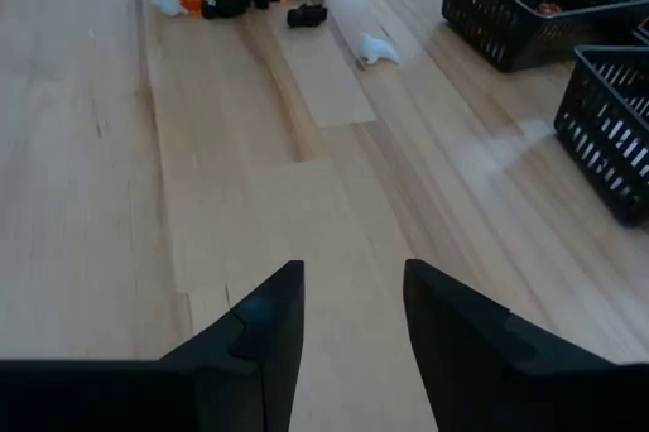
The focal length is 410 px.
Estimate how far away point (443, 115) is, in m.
0.275
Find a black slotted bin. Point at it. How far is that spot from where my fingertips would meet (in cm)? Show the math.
Where the fingertips would meet: pixel (354, 275), depth ≈ 10.9 cm
Black slotted bin: pixel (525, 39), depth ≈ 28.9 cm
Ahead = object depth - fingertip depth = 28.9 - 10.9 = 18.0 cm
Right of the fingertips ≈ 14.0 cm
Down from the fingertips ≈ -13.7 cm
Total distance = √(ahead² + right² + down²) = √(18.0² + 14.0² + (-13.7)²) = 26.6 cm
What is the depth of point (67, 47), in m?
0.270
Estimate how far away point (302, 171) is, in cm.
22.9
